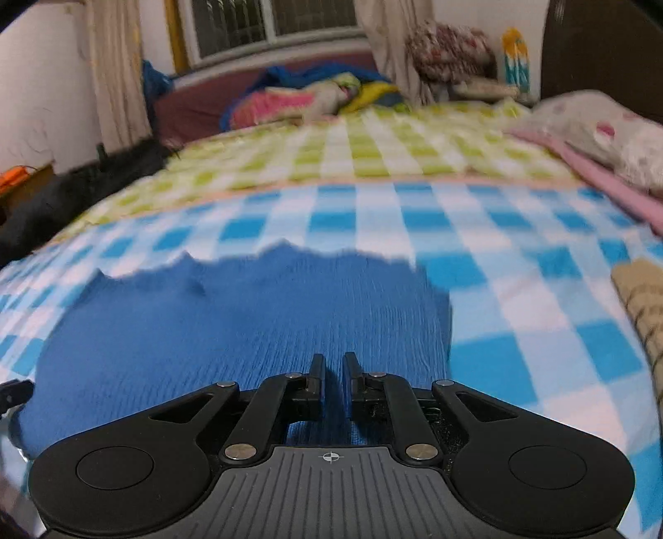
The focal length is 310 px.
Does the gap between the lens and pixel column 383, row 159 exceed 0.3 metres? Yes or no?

yes

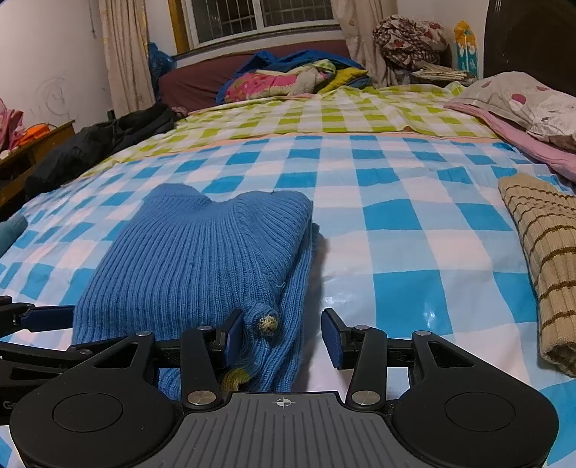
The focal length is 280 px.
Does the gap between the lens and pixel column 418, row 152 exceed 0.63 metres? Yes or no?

no

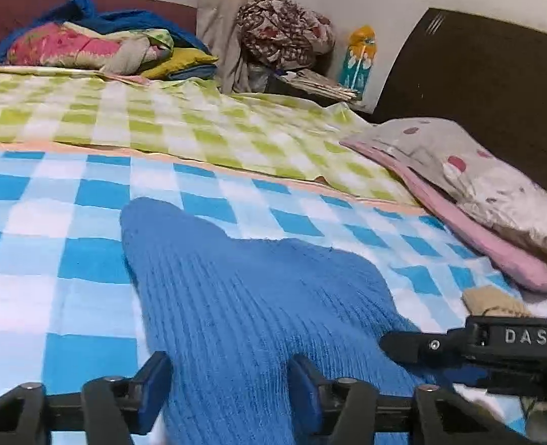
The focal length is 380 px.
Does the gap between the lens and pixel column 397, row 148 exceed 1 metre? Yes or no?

no

